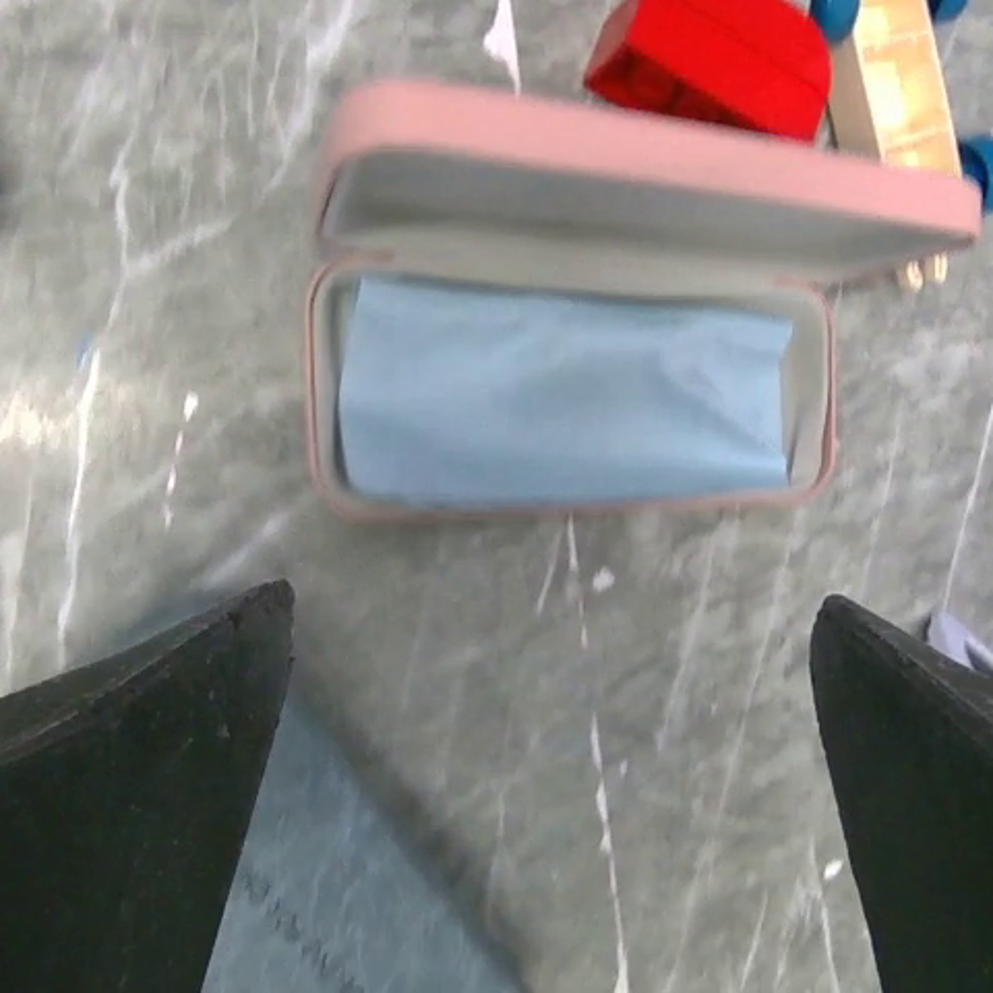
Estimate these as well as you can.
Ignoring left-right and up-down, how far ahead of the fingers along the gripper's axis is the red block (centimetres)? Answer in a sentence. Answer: Ignoring sideways offset, the red block is ahead of the fingertips along the tool axis by 16.8 cm.
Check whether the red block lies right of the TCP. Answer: yes
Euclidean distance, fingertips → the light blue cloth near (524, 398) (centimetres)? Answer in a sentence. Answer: The light blue cloth near (524, 398) sits 11.8 cm from the gripper's fingertips.
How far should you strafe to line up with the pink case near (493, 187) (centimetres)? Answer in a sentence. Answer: The left-right offset of the pink case with respect to the end effector is 1.5 cm left.
